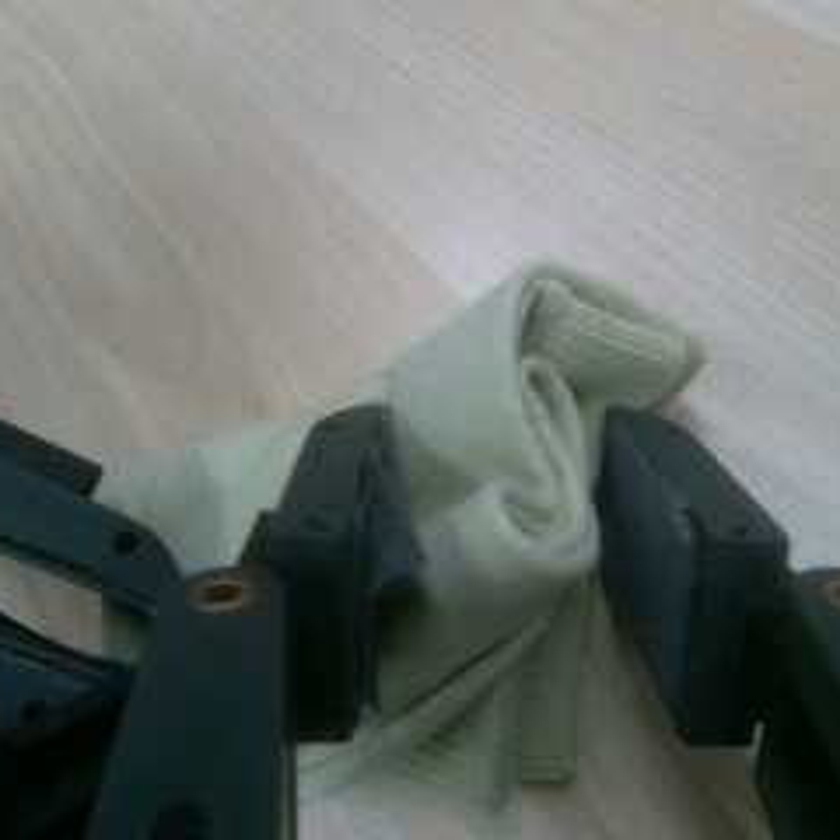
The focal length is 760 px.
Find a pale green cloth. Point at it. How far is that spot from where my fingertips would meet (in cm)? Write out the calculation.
Where the fingertips would meet: pixel (482, 464), depth: about 11.2 cm
Pale green cloth: pixel (498, 393), depth: about 8.1 cm
Ahead = object depth - fingertip depth = 8.1 - 11.2 = -3.1 cm
Right of the fingertips: about -0.1 cm
Down from the fingertips: about -0.9 cm
Total distance = sqrt(ahead^2 + right^2 + down^2) = sqrt((-3.1)^2 + (-0.1)^2 + (-0.9)^2) = 3.2 cm
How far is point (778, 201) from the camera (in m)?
0.128
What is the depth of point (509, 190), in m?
0.145
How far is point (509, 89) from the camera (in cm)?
15.5
